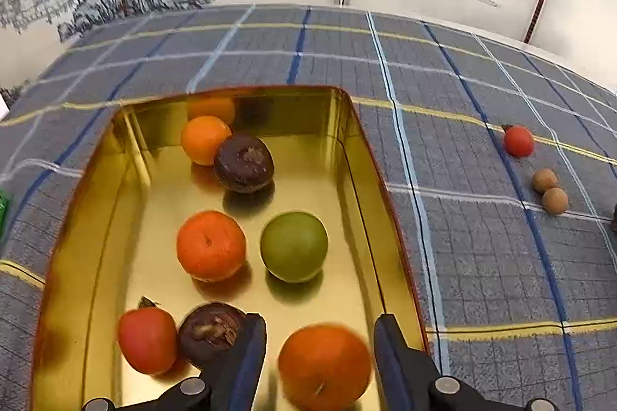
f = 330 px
Question: What distance separates the gold tin tray from the camera?
Answer: I'd estimate 8.7 inches.

Question: is the green fruit at (295, 243) over 0.84 inches wide
(yes/no)
Answer: yes

Question: Work out whether the large orange mandarin at (211, 240) or the dark brown fruit at (243, 168) is the more distant one.
Answer: the dark brown fruit

